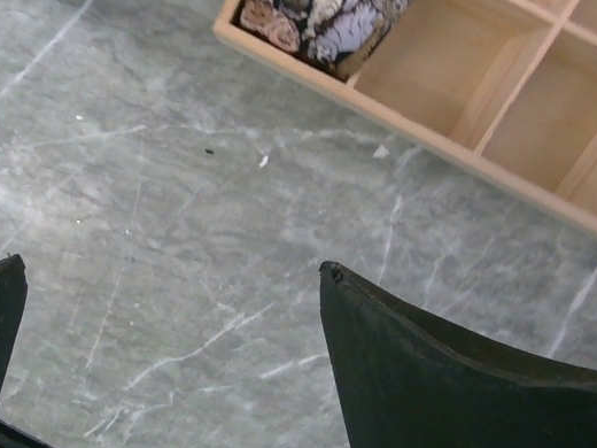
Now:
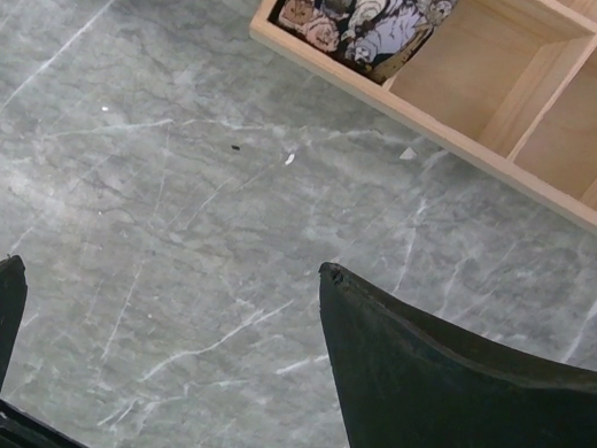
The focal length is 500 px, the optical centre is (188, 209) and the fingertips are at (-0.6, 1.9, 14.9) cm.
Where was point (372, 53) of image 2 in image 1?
[333, 51]
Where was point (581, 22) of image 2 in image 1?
[538, 13]
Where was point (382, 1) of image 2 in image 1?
out of view
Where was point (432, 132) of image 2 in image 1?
[399, 128]
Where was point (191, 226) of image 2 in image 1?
[168, 231]
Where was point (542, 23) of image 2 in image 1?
[503, 16]
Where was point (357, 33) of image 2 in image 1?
[317, 32]
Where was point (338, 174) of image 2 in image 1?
[312, 174]
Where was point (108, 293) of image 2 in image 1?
[89, 302]
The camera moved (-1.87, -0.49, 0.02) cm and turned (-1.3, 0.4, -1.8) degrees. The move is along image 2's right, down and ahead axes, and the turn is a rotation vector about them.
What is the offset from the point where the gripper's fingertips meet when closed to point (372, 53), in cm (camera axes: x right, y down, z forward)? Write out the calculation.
In image 1: (333, 51)
Lens distortion: small
Without the rotation = (333, 51) rotated by (1.3, -0.4, 1.8) degrees = (335, 43)
Shift in x = 335 - 372 = -37 px
Pixels from centre = 335 - 188 = 147 px
Depth = (focal length * move right - pixels from centre * move ahead) / shift = (500 * (-1.87) - 147 * 0.02) / (-37) = (-935 - 2.94) / (-37) = -937.94 / (-37) = 25.3 cm
Right of the camera = (x - centre x) * depth / focal length = (372 - 188) * 25.3 / 500 = 9.3 cm
Down from the camera = (y - centre y) * depth / focal length = (53 - 209) * 25.3 / 500 = -7.9 cm
From the fingertips = (right, down, depth) - fingertips = (9.3, -7.9, 25.3) - (-0.6, 1.9, 14.9) = (9.9, -9.8, 10.4) cm
Between the fingers? no
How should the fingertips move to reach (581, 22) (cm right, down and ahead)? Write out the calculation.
In image 1: (538, 13)
Lens distortion: small
Without the rotation = (538, 13) rotated by (1.3, -0.4, 1.8) degrees = (542, 12)
Shift in x = 542 - 581 = -39 px
Pixels from centre = 542 - 188 = 354 px
Depth = (focal length * move right - pixels from centre * move ahead) / shift = (500 * (-1.87) - 354 * 0.02) / (-39) = (-935 - 7.08) / (-39) = -942.08 / (-39) = 24.2 cm
Right of the camera ≈ 19.3 cm
Down from the camera ≈ -9.2 cm
From the fingertips = (right, down, depth) - fingertips = (19.3, -9.2, 24.2) - (-0.6, 1.9, 14.9) = (19.9, -11.1, 9.3) cm
Between the fingers? no
